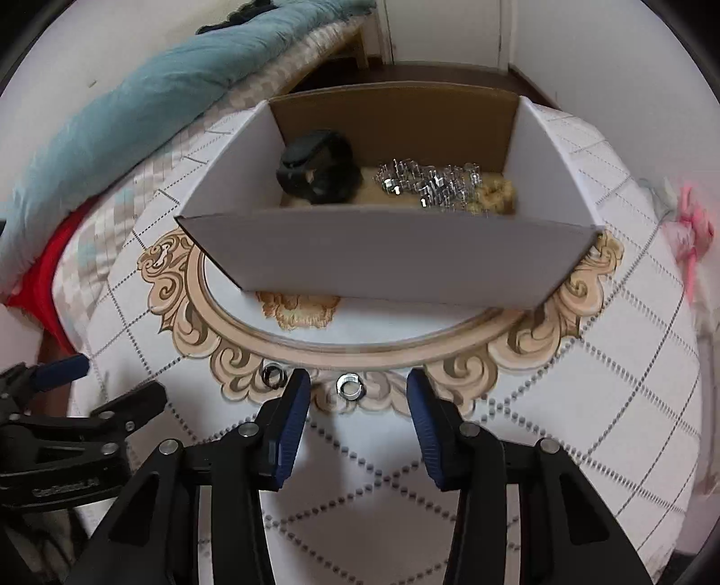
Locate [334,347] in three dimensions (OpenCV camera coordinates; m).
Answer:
(-0.012, 0.021, 0.142)

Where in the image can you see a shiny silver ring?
(350, 386)

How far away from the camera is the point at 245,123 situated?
135 millimetres

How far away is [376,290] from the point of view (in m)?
0.14

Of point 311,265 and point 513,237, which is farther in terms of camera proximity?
point 311,265

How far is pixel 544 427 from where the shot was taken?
10.6 centimetres

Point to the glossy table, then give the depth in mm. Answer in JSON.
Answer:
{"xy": [585, 405], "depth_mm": 104}

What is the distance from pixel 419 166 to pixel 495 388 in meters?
0.16

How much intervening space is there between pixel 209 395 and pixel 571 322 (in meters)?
0.21

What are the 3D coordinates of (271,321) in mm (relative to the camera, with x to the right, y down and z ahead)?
(-49, 9, 153)

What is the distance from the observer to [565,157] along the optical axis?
0.09 m

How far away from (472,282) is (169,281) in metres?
0.21

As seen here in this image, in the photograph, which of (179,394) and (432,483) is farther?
(179,394)

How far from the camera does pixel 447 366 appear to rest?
0.13 meters

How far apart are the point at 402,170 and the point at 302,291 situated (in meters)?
0.12

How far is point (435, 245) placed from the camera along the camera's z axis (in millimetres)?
98

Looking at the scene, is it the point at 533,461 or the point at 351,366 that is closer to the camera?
the point at 533,461

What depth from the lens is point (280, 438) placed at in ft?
0.24

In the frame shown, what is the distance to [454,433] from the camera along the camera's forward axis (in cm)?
7.5
